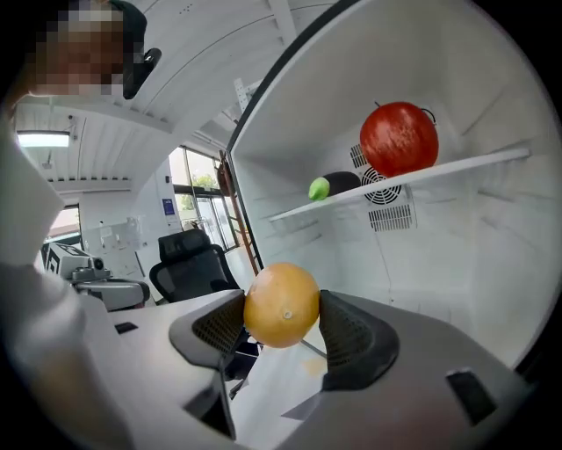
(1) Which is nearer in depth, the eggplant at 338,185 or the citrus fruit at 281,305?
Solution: The citrus fruit.
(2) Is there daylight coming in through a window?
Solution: Yes, daylight is coming in through the windows in the background.
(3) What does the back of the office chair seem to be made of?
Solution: It seems to be made of black mesh on a plastic frame.
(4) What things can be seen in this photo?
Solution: There is a gripper holding a round orange fruit, an open white cabinet with a red fruit and a dark vegetable on its shelf, an office chair, windows, a ceiling light and part of a person.
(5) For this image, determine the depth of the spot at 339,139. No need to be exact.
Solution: 255 mm.
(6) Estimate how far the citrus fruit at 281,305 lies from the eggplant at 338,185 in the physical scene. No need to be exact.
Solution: 175 mm.
